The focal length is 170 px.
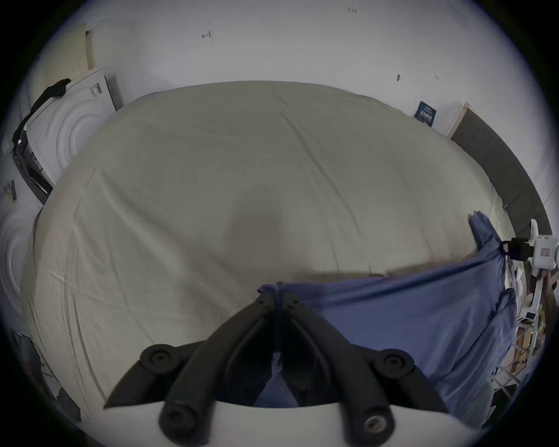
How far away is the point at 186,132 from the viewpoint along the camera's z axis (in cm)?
24.5

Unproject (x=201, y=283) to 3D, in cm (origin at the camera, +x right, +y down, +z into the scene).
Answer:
(-6.7, 5.1, 12.5)

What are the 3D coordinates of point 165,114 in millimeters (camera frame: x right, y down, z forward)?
(-310, -298, 309)

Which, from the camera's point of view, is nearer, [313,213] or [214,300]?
[214,300]

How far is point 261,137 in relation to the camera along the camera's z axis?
0.238 m

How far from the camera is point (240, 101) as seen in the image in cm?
34.2

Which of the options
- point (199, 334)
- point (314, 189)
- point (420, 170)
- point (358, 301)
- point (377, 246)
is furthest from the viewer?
point (420, 170)

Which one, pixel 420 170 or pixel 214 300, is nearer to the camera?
pixel 214 300

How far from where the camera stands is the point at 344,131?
0.285m

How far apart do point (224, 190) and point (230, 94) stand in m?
0.416

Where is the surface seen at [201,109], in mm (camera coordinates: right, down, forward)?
(-191, -282, 311)

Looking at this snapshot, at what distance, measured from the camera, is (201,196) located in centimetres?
17.0

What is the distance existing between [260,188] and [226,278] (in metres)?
0.103

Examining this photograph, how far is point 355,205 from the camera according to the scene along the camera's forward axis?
7.19 inches

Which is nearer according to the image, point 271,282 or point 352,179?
point 271,282

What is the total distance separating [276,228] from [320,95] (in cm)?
54.7

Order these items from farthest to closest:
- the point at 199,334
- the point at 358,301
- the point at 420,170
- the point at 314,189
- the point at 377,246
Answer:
the point at 420,170 > the point at 314,189 > the point at 377,246 > the point at 358,301 > the point at 199,334

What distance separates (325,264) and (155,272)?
0.526 feet

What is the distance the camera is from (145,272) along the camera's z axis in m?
0.122

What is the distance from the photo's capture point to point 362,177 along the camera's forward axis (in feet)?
0.692

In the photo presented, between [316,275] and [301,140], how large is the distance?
0.208 m

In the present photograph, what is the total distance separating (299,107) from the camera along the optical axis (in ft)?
1.100

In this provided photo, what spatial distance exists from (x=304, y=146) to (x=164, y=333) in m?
0.286
